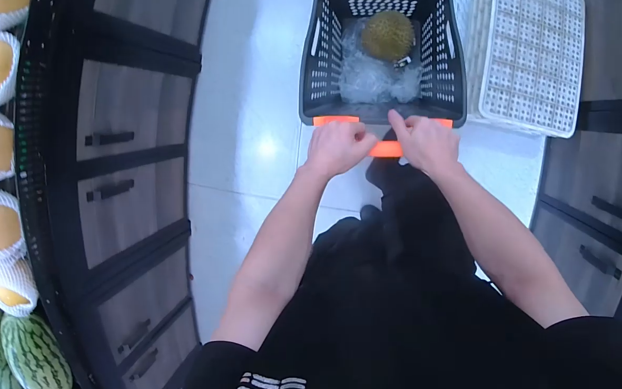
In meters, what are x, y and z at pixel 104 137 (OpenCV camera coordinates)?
(-0.701, -0.162, 0.909)

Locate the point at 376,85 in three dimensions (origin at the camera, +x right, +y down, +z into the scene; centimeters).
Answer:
(23.4, -40.0, 113.1)

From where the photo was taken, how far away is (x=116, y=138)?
0.952 metres

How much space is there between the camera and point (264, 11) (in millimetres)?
1240

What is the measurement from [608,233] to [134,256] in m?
1.651

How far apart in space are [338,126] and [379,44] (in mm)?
638

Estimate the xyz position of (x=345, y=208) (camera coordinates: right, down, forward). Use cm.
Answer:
(13.6, 5.7, 127.9)

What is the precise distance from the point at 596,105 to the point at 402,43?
29.20 inches

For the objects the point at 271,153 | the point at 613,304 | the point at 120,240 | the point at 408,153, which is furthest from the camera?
the point at 271,153

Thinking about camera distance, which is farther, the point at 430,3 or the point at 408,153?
the point at 430,3

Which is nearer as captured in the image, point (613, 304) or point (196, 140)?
point (613, 304)

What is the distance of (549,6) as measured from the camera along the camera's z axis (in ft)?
2.482

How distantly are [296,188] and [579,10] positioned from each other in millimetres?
1197

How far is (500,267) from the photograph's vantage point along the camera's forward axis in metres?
0.327

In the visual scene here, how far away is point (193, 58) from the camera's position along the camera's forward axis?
1245 millimetres

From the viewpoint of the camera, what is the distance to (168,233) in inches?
51.04

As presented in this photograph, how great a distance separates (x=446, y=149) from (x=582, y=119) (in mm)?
865

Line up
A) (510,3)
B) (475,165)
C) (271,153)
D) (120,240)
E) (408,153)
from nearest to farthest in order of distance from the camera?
(408,153)
(510,3)
(120,240)
(475,165)
(271,153)

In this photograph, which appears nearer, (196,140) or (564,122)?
(564,122)

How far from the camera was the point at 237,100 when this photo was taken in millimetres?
1357

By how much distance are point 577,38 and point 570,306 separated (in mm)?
1083

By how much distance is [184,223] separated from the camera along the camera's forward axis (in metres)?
1.450

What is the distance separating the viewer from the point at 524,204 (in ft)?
3.865
